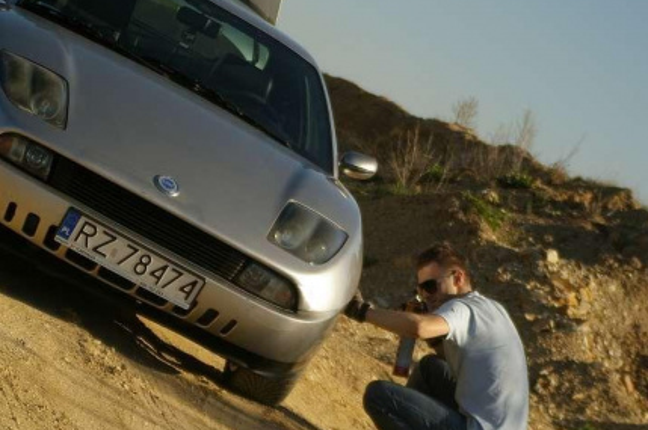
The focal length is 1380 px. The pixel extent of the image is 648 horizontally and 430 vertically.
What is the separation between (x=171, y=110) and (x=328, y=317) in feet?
3.57

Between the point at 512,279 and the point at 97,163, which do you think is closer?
the point at 97,163

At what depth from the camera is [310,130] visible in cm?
667

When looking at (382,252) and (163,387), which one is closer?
(163,387)

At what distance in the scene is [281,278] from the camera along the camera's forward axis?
541 centimetres

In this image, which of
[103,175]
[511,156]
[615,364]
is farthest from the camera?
[511,156]

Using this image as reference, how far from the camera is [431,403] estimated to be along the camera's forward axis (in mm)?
6308

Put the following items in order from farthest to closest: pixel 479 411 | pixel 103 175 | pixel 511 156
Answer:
pixel 511 156, pixel 479 411, pixel 103 175

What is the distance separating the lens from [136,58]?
243 inches

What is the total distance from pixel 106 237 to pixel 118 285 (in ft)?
0.72

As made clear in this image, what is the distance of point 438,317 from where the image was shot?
19.7 ft

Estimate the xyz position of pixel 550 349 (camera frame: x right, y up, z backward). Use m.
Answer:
(1.94, -1.15, -11.87)

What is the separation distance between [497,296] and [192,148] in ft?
24.7

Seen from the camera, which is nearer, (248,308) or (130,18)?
(248,308)

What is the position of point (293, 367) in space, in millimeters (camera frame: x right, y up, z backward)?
(-126, -633, -5728)

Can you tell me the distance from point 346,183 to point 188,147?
1193cm

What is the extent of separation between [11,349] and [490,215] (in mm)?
9906

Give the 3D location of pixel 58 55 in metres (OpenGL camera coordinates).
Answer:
(-1.10, 0.66, -5.66)

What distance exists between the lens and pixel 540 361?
38.2ft

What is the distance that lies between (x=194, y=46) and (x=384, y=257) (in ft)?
23.8

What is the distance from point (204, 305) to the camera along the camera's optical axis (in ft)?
17.4

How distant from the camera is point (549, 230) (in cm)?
1447

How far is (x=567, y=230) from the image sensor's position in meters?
14.6
